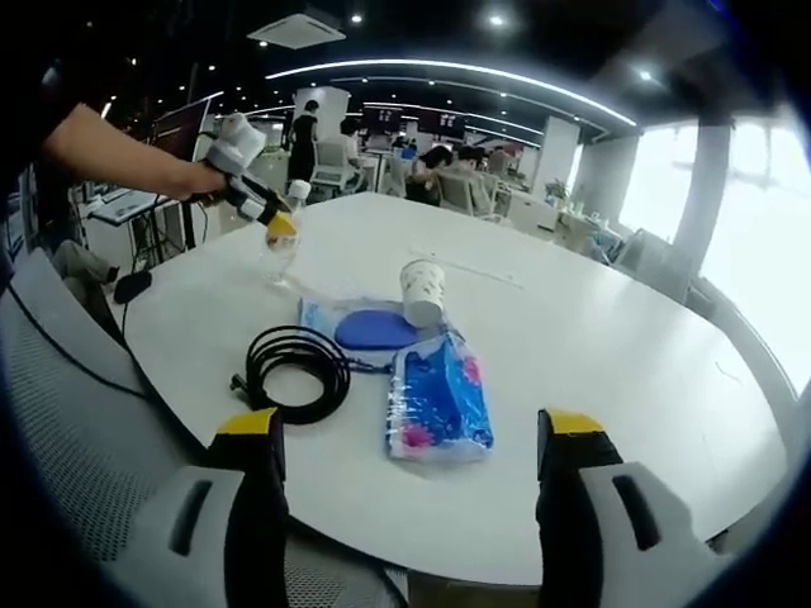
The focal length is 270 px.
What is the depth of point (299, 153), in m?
3.068
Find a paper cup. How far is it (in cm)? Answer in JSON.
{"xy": [421, 278], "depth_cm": 37.4}
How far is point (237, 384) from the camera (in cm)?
22.8
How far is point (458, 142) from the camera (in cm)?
283.4
